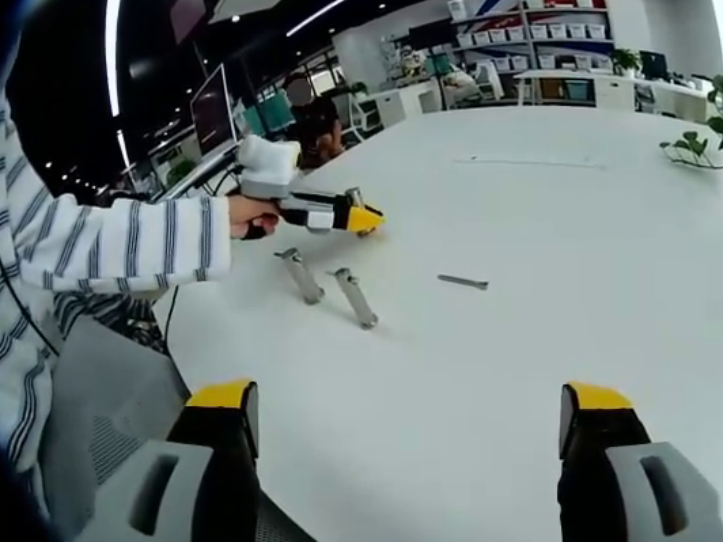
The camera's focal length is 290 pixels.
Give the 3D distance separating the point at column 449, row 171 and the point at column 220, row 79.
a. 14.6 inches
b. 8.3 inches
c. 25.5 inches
c
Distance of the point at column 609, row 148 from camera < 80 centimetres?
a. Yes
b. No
a
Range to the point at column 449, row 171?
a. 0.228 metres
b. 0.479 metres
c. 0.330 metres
b
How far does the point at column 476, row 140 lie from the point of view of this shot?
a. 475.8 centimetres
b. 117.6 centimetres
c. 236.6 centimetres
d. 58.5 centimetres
d
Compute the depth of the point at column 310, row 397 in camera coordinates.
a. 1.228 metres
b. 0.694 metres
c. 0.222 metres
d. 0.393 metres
c
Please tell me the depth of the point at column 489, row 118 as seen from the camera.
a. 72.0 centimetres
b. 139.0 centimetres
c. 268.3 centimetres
a
